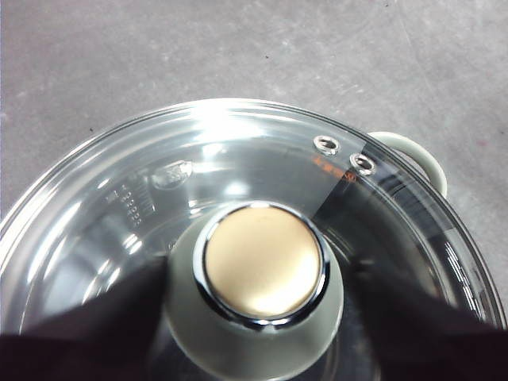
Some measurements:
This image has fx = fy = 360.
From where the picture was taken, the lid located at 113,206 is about 7.9 inches away.
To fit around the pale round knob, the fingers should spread 1.6 inches.
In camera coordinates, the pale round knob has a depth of 4.9 inches.
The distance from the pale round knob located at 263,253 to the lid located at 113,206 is 4.5 inches.
